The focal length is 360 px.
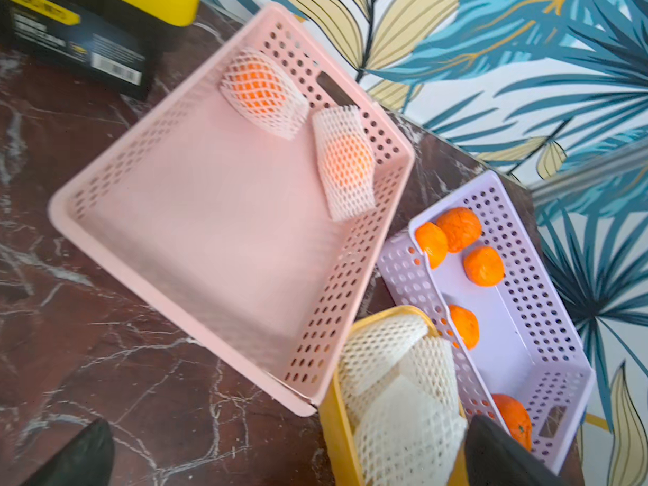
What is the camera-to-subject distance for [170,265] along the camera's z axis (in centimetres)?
33.8

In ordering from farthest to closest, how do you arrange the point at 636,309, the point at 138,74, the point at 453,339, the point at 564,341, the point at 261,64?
the point at 636,309 → the point at 564,341 → the point at 453,339 → the point at 261,64 → the point at 138,74

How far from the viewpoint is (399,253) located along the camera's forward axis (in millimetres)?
463

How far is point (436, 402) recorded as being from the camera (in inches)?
15.29

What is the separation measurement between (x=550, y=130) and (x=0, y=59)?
2.756 ft

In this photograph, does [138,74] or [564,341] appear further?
[564,341]

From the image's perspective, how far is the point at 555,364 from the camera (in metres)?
0.635

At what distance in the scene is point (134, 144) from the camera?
0.282 meters

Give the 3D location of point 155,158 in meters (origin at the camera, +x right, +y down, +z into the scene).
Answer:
(-0.177, -0.083, 0.353)

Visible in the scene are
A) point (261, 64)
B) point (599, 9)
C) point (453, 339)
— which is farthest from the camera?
point (599, 9)

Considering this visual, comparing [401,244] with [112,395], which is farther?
[401,244]

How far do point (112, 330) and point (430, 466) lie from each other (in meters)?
0.322

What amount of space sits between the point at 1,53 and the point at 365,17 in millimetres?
436

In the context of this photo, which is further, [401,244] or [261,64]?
[401,244]

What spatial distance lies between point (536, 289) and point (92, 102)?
669mm

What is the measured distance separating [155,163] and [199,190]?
0.051 meters

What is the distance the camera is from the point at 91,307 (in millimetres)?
293

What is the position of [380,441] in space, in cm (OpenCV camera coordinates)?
(5.3, 18.2, 36.4)

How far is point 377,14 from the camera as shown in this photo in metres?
0.501

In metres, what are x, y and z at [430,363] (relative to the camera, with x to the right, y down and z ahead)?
(0.111, 0.120, 0.399)

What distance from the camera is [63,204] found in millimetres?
228

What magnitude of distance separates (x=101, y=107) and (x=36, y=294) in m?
0.183

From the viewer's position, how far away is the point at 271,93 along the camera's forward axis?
39.1cm
